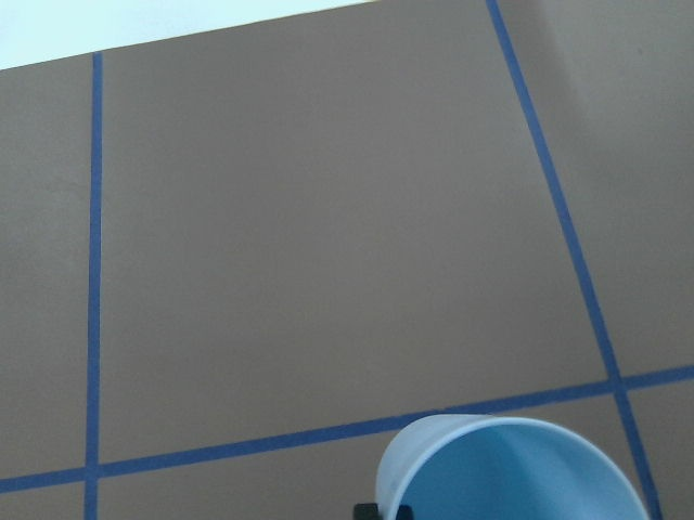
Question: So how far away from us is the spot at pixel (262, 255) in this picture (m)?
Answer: around 0.429 meters

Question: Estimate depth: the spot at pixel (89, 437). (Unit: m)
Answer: around 0.387 meters

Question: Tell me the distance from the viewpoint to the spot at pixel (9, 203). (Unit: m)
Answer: around 0.459 meters

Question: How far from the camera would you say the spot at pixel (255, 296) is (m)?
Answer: around 0.418 meters

